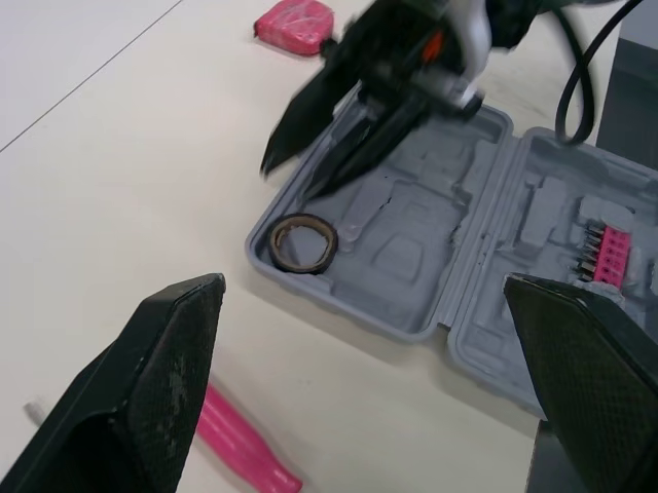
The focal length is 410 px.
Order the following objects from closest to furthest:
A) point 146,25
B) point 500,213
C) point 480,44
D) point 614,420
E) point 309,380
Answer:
point 614,420, point 480,44, point 309,380, point 500,213, point 146,25

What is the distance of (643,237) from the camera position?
0.270 m

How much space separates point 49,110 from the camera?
1.025ft

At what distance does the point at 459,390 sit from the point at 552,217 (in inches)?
5.17

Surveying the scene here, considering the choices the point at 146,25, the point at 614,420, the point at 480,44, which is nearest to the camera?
the point at 614,420

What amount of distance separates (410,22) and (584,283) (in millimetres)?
182

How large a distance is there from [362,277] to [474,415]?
3.81 inches

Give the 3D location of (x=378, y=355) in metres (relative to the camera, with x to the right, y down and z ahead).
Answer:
(0.025, 0.061, 0.229)

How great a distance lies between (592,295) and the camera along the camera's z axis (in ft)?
0.250

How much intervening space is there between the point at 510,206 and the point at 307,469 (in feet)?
0.653

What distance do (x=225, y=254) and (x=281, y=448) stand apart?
0.117 metres

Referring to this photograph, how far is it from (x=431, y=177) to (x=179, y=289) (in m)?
0.233

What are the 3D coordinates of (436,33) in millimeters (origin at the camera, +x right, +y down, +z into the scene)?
(44, -92, 173)

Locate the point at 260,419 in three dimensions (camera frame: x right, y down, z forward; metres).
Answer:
(-0.038, 0.089, 0.210)

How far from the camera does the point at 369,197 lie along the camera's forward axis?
26.6 cm

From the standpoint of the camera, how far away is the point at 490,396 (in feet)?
0.725

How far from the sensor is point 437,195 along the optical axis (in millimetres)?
278

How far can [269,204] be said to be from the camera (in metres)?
0.253

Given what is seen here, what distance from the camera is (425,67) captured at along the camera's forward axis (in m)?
0.179

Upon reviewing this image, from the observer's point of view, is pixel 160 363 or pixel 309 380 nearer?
pixel 160 363

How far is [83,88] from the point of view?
12.79 inches

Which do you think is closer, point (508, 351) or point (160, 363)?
point (160, 363)

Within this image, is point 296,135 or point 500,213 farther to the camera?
point 500,213
